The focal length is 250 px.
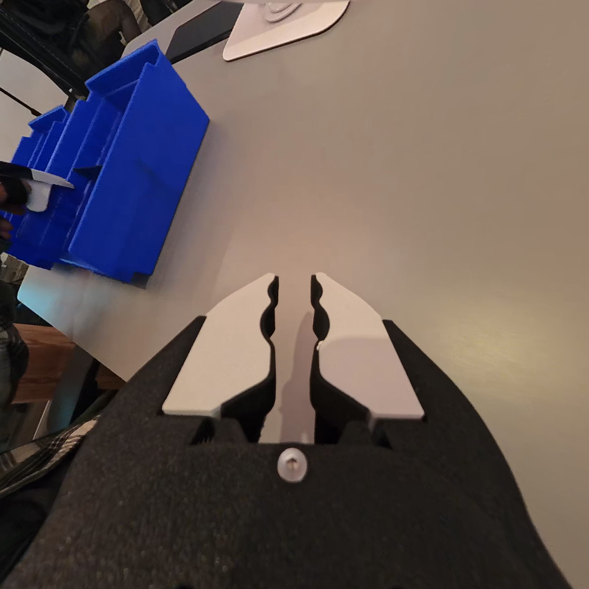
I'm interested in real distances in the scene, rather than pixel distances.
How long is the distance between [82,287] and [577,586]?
0.65 meters

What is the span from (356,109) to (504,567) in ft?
1.07

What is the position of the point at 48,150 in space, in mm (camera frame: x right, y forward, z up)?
(-504, 506, 294)

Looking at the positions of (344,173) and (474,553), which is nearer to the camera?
(474,553)

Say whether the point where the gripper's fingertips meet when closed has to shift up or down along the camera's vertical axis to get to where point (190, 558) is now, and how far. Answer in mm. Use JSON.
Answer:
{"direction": "down", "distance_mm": 50}

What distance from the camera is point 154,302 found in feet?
1.12

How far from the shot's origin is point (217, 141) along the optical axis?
0.37 metres

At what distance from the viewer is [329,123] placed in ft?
0.90

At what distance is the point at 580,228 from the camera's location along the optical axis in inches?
6.09

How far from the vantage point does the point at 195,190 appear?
364mm

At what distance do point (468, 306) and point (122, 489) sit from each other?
7.88 inches

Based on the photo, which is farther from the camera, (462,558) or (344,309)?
(344,309)

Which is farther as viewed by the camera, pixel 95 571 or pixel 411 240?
pixel 411 240

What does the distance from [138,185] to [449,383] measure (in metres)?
0.38

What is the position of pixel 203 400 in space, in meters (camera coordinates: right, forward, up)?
(-0.024, 0.065, -0.028)

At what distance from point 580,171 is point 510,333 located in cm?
11.6

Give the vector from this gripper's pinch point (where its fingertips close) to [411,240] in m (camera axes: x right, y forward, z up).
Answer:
(0.095, 0.058, 0.035)

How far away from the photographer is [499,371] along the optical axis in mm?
156

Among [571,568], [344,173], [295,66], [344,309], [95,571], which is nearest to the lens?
[95,571]

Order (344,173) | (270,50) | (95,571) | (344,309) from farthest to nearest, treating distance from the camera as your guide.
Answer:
(270,50) → (344,173) → (344,309) → (95,571)

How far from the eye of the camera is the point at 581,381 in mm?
139

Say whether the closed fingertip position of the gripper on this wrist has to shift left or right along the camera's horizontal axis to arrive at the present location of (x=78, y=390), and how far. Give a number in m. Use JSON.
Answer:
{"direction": "left", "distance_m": 0.412}

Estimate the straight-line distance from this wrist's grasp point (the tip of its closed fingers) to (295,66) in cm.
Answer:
34.3

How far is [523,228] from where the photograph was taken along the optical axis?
168 mm

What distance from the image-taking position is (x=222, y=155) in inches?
13.91

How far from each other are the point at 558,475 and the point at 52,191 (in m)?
0.65

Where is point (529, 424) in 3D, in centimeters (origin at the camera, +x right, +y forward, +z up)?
(13.7, 14.4, -7.5)
